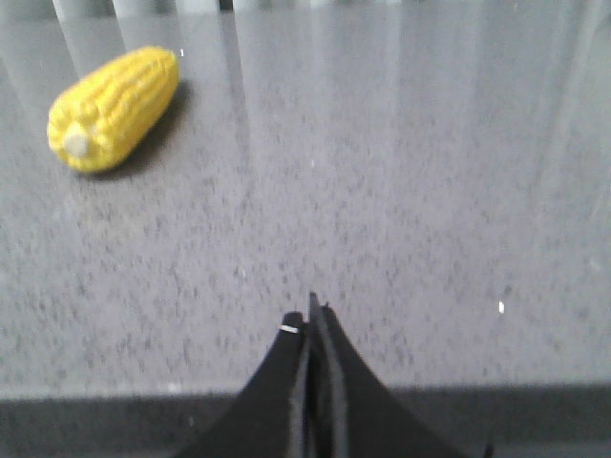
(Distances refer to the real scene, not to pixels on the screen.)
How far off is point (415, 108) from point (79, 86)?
0.237m

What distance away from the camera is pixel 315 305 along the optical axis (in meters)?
0.182

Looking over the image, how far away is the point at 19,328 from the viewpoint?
196 mm

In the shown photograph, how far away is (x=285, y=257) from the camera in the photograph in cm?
22.5

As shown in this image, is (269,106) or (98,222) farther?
(269,106)

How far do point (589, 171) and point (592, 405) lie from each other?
158mm

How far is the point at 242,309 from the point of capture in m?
0.199

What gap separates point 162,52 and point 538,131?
0.293 m

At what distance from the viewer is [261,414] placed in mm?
71

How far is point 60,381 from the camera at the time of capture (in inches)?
6.86

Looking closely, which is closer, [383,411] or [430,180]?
[383,411]

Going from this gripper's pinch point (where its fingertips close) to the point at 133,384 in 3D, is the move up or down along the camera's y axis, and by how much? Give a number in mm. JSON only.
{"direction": "down", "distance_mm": 28}

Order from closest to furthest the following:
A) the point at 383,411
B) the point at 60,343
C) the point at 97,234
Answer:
the point at 383,411 < the point at 60,343 < the point at 97,234

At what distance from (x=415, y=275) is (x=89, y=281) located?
14.9cm

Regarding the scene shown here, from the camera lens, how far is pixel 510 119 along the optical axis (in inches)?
13.39

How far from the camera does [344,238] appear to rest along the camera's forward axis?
9.26 inches

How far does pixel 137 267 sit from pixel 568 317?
18.7cm

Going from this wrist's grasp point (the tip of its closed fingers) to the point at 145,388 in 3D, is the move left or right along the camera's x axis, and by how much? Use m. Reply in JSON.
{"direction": "left", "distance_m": 0.059}

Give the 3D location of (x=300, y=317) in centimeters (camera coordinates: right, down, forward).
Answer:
(-0.1, 2.3, 10.8)

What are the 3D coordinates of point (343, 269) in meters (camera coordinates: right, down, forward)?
(0.019, 0.024, 0.216)

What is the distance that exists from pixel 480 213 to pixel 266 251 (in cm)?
11.4

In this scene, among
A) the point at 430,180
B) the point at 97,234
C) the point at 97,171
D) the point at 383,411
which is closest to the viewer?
the point at 383,411

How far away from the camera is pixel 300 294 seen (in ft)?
0.671

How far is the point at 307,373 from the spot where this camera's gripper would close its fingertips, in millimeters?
30

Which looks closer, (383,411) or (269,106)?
(383,411)

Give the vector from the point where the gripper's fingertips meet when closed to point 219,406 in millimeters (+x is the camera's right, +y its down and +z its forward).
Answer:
(-33, 36, 52)

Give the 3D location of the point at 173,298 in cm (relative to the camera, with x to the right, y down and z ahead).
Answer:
(-5.7, 3.5, 20.6)
